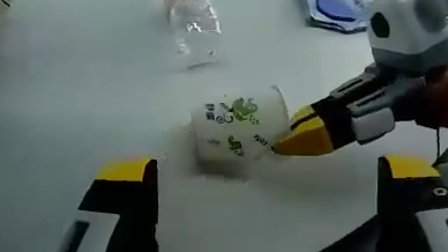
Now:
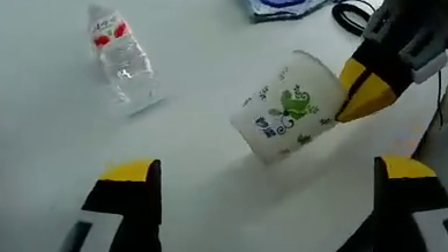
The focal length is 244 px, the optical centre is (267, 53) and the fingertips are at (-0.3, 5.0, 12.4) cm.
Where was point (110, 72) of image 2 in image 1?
[177, 24]
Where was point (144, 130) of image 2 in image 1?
[196, 83]
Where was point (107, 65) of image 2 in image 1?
[175, 17]
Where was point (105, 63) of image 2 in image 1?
[174, 15]
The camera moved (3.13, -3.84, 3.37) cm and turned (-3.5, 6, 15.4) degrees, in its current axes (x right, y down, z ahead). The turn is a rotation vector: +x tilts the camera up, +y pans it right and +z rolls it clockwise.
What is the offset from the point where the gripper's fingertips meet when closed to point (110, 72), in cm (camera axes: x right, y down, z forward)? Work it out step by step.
Match in image 1: (177, 24)
Lens distortion: too large to triangulate
Estimated depth: about 22.9 cm
Right of the camera: about -17.4 cm
Down from the camera: about 2.1 cm
From the fingertips = (right, down, depth) - fingertips = (-17.4, 2.1, 22.9) - (-0.3, 5.0, 12.4) = (-17.1, -2.9, 10.5) cm
Between the fingers? no
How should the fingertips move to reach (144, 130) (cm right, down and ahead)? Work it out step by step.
Match in image 1: (196, 83)
Lens distortion: too large to triangulate
Estimated depth: about 22.9 cm
Right of the camera: about -13.2 cm
Down from the camera: about 8.2 cm
From the fingertips = (right, down, depth) - fingertips = (-13.2, 8.2, 22.9) - (-0.3, 5.0, 12.4) = (-12.9, 3.2, 10.5) cm
Between the fingers? no
